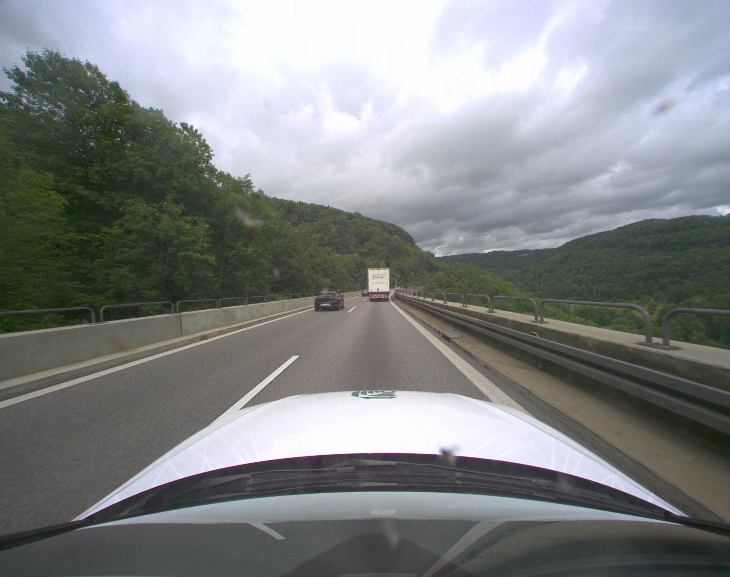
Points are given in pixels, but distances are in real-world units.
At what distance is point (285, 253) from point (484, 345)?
48705 mm

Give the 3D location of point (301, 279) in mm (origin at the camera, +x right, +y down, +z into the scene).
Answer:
(-10823, -1124, 43010)

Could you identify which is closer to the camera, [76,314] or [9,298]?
[9,298]

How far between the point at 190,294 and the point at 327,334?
683 inches

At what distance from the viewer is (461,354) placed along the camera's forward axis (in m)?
6.12

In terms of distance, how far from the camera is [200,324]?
31.4 feet

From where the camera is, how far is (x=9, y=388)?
4.10 m

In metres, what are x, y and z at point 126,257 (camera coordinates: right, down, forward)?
(-15.75, -1.88, 17.66)

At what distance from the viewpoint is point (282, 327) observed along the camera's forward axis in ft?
35.9

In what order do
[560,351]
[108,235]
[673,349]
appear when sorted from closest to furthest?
[673,349] < [560,351] < [108,235]

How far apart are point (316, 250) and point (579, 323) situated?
5021 centimetres

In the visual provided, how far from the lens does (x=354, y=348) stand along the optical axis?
6.85m

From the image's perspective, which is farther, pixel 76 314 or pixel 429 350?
pixel 76 314

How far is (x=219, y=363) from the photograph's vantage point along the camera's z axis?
19.1ft

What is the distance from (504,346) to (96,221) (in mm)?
28260

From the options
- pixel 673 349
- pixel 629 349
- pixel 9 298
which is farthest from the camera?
pixel 9 298

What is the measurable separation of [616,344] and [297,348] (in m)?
6.15

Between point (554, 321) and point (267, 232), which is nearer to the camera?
point (554, 321)

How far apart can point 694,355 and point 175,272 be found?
77.6 ft

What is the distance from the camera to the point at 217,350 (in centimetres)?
697

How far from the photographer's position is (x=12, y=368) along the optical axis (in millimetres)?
4606

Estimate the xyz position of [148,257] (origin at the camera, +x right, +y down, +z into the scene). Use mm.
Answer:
(-16542, -2149, 20385)

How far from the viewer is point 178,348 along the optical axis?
7388 millimetres
